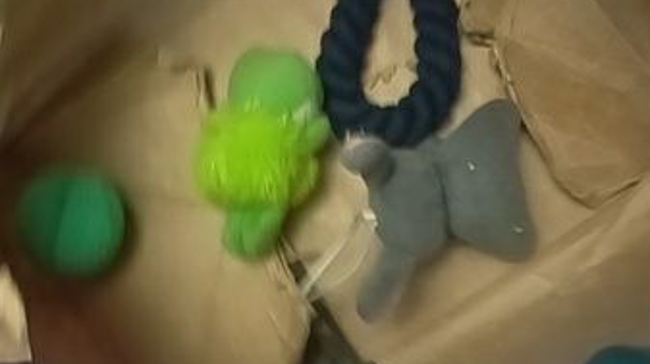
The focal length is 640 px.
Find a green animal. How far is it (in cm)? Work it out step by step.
Position in the image: (255, 164)
Edge pixels: (233, 253), (288, 52)
Apparent span = sqrt((288 - 233)^2 + (253 - 52)^2) = 208 px
Actual span ≈ 7.8 cm
Distance = focal length * actual span / apparent span = 640 * 7.8 / 208 = 24.0 cm
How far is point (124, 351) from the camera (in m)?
0.261
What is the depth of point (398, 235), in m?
0.220
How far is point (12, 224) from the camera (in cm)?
26.4
